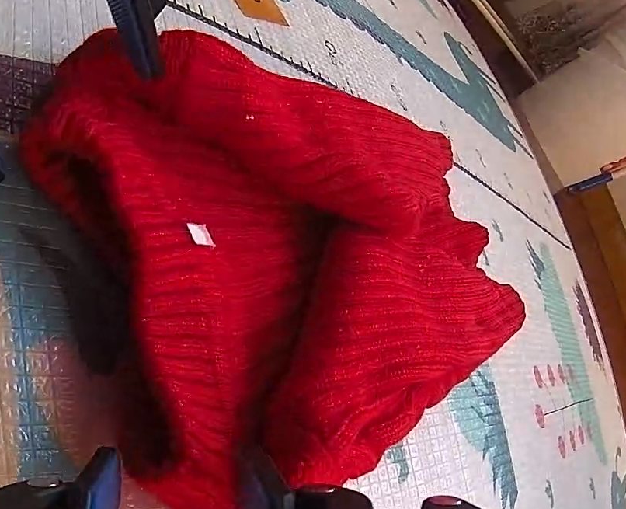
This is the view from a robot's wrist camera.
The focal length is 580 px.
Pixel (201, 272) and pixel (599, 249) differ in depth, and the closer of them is pixel (201, 272).
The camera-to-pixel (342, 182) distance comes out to 25.4 cm.
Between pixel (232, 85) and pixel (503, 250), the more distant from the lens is pixel (503, 250).
